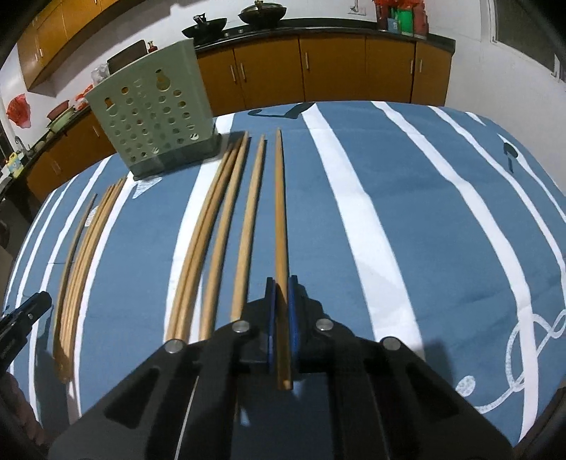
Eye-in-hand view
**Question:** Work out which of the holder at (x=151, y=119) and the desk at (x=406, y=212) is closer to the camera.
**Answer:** the desk

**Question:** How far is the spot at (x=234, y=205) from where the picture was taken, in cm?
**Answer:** around 18.1 centimeters

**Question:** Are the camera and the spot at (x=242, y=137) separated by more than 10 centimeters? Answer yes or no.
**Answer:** yes

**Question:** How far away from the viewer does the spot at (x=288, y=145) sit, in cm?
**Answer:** around 23.2 centimeters

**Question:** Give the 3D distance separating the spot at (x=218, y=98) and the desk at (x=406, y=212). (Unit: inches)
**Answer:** around 53.5 inches

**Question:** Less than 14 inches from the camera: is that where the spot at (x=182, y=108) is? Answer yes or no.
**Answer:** yes

